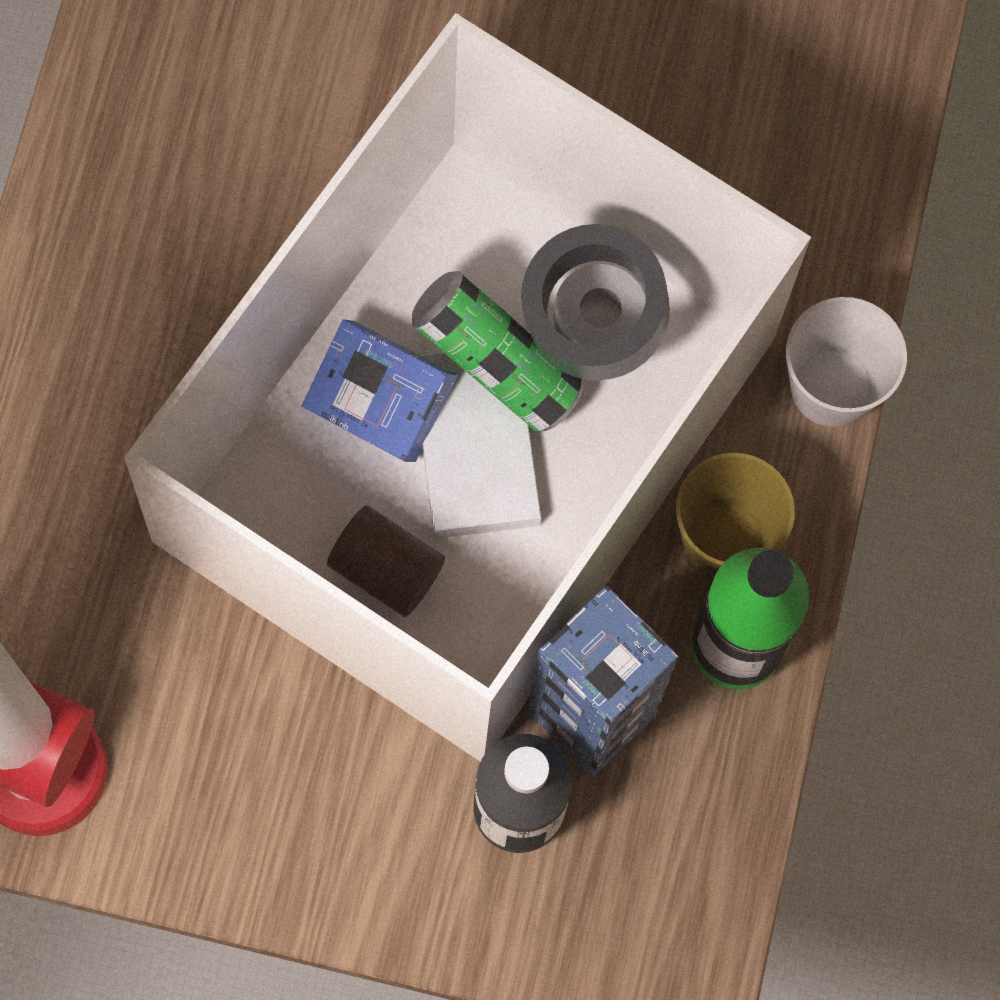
[request] Checking: how far is the cylinder at pixel <385, 560> from the surface at <426, 587> in cm?
[reply] Around 5cm, point to point.
[request] Which lies at a shorter distance from the camera: the surface at <873, 690> or the box at pixel <379, 390>?
[reply] The box at pixel <379, 390>, I think.
[request] Looking at this photo, what's the depth of the cup at pixel <843, 360> in cm?
[reply] Somewhere near 223cm.
[request] depth of the surface at <426, 587>
I need it in cm.
[reply] That's 216cm.
[request] Estimate depth: the cylinder at pixel <385, 560>. I need it in cm.
[reply] The camera is 213cm from the cylinder at pixel <385, 560>.
[request] Camera-to-bottle at pixel <521, 792> range in cm?
[reply] 199cm.
[request] In the actual world, the box at pixel <379, 390> is how far from the cup at pixel <843, 360> in cm?
[reply] The distance is about 36cm.
[request] Can you measure the surface at <605, 569> to the bottle at pixel <521, 792> in cm?
[reply] They're about 20cm apart.
